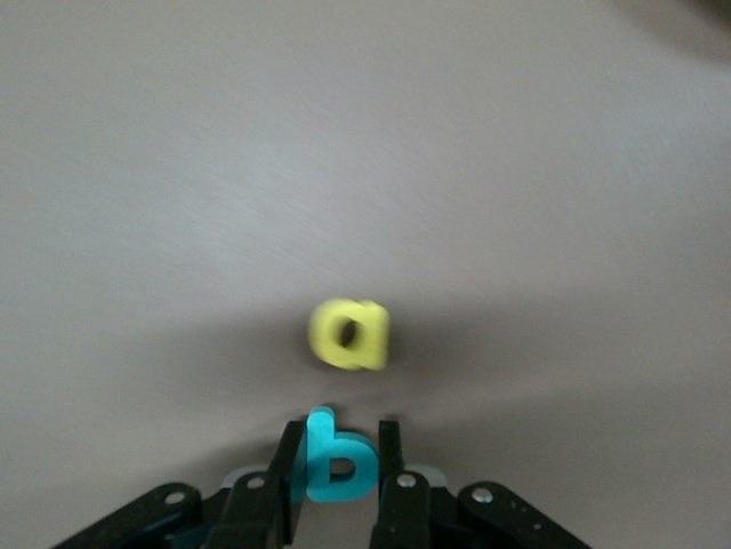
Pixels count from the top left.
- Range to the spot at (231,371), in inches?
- 7 in.
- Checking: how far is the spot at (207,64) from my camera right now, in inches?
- 7 in.
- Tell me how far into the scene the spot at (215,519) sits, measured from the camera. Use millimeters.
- 107 mm.
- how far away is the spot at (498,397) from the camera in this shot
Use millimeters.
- 175 mm.
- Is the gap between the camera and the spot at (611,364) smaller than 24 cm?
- Yes.
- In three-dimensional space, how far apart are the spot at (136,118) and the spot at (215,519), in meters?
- 0.14 m.
